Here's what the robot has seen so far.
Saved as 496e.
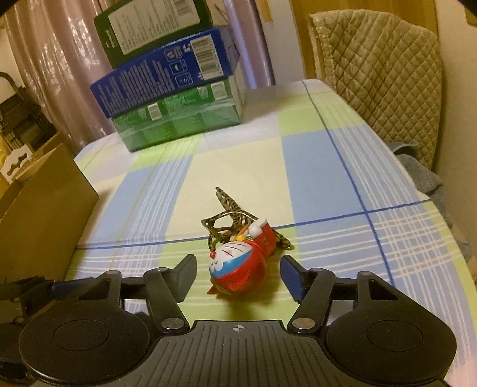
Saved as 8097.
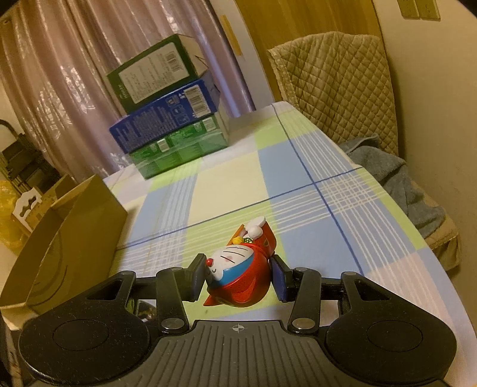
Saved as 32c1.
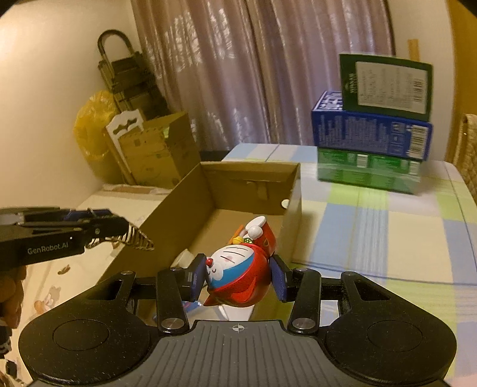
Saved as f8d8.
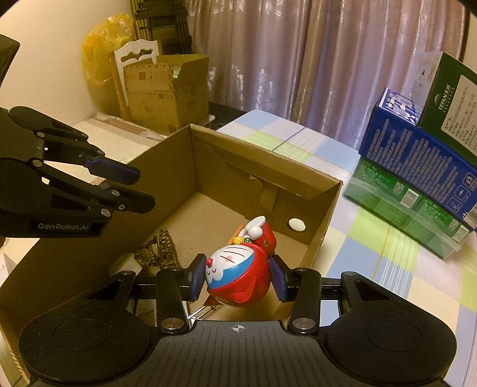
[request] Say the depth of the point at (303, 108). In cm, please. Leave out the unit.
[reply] 126.1
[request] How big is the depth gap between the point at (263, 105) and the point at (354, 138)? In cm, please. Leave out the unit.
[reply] 25.4
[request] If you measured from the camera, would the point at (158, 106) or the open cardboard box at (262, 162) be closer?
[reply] open cardboard box at (262, 162)
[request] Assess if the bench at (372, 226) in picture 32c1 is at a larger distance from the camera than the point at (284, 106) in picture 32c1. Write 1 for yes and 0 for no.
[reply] 0
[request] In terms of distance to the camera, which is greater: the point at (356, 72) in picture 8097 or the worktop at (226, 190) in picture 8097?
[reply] point at (356, 72) in picture 8097
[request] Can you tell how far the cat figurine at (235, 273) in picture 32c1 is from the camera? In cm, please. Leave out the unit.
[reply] 11.6
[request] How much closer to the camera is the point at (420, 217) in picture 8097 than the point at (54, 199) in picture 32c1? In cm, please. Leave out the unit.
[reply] 68.0
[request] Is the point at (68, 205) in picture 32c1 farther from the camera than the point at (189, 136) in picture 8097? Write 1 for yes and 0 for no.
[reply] 1
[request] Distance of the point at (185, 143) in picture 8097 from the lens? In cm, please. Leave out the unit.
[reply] 53.6
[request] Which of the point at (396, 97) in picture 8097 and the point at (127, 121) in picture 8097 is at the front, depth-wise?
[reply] point at (127, 121) in picture 8097
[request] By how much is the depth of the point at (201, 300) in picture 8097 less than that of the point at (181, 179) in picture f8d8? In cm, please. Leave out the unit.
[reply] 7.6
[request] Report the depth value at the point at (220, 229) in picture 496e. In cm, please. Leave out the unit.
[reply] 21.6
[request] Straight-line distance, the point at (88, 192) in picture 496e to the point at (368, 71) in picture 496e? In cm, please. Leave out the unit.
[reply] 66.5
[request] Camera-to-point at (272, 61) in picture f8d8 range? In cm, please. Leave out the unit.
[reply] 121.4
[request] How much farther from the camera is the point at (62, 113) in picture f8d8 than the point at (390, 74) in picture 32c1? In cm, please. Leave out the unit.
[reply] 72.6
